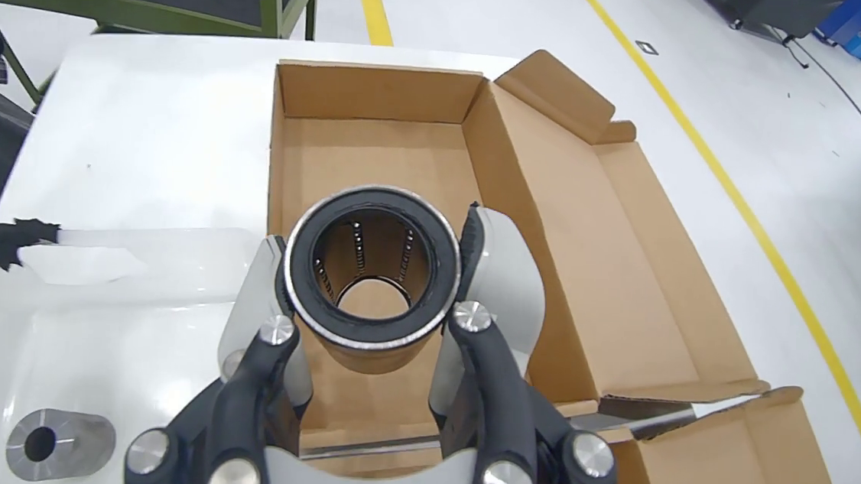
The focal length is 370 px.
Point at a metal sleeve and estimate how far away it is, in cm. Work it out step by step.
Location: (369, 330)
Endpoints: (309, 328), (441, 213)
Size in pixels = sqrt((441 - 309)**2 + (328 - 213)**2) = 175 px
True size ~ 5.1 cm
Depth = focal length * true size / size in pixels = 370 * 5.1 / 175 = 10.8 cm
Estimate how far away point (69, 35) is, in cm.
119.7
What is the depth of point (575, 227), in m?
0.328
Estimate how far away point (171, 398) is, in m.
0.257
